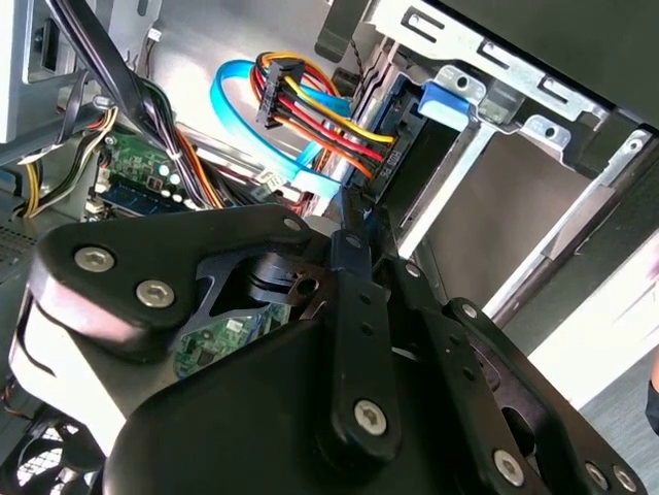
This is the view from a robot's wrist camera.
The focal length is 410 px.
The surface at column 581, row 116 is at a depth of 13.1 cm.
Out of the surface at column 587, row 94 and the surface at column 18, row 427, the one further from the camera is the surface at column 18, row 427.
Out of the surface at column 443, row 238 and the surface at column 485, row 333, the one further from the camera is the surface at column 443, row 238.
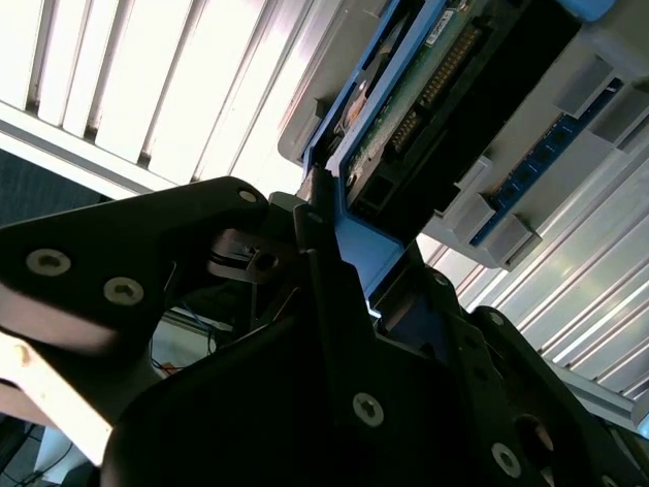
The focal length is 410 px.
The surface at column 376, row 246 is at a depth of 12.4 cm.
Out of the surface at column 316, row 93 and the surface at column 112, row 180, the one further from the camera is the surface at column 112, row 180.
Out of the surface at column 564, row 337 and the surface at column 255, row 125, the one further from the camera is the surface at column 564, row 337.
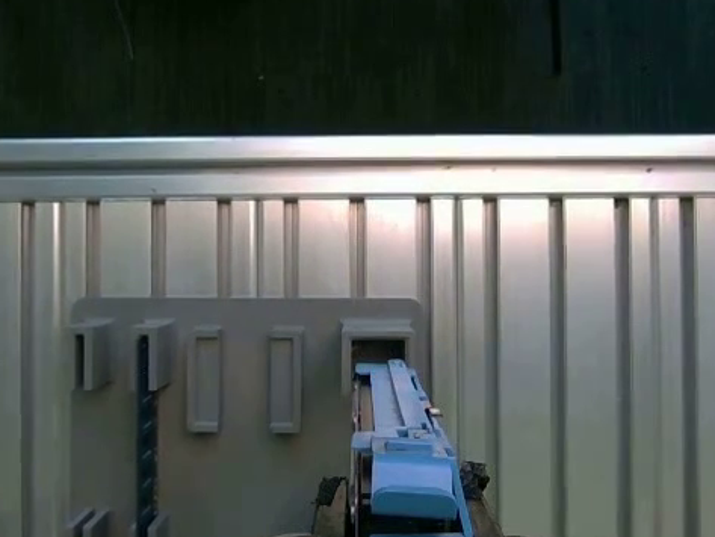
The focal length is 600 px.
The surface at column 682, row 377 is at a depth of 35.7 cm.
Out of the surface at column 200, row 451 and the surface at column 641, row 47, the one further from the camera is the surface at column 641, row 47.
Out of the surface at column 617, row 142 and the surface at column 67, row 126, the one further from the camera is the surface at column 67, row 126.
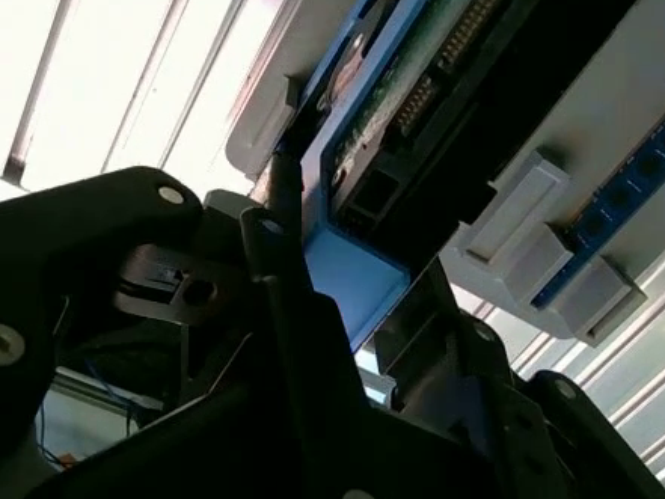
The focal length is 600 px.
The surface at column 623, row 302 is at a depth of 28.2 cm.
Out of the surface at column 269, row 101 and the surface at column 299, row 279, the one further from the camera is the surface at column 269, row 101.
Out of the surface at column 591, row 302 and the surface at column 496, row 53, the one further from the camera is the surface at column 591, row 302.
